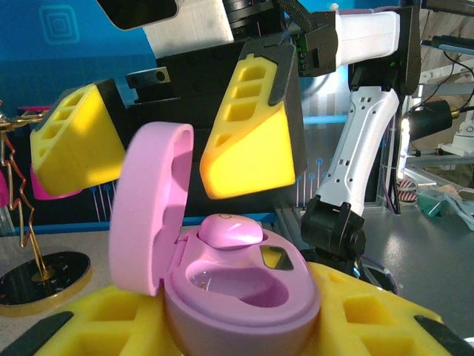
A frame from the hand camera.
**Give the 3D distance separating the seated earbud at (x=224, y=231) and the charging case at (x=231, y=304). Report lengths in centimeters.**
About 2.6 cm.

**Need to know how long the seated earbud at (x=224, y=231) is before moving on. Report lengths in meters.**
About 0.021 m.

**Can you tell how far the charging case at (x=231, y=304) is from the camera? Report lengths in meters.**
About 0.067 m.

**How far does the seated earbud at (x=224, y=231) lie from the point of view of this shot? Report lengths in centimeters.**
About 9.0 cm.

